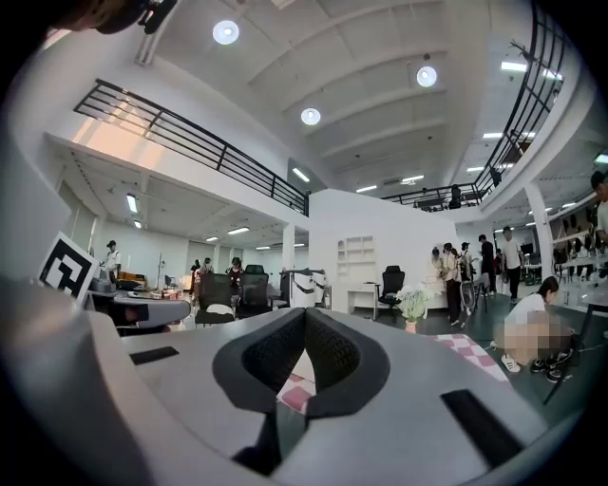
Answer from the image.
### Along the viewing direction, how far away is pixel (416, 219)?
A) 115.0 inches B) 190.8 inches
A) 115.0 inches

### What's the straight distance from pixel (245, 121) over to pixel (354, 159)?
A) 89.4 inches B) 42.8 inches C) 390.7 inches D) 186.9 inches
D) 186.9 inches

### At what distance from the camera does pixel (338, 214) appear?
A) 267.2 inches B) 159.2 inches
B) 159.2 inches

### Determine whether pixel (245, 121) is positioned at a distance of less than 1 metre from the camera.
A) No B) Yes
A) No

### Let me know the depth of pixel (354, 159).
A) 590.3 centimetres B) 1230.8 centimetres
A) 590.3 centimetres

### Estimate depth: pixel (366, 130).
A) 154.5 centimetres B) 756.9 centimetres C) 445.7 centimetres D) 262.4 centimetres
C) 445.7 centimetres

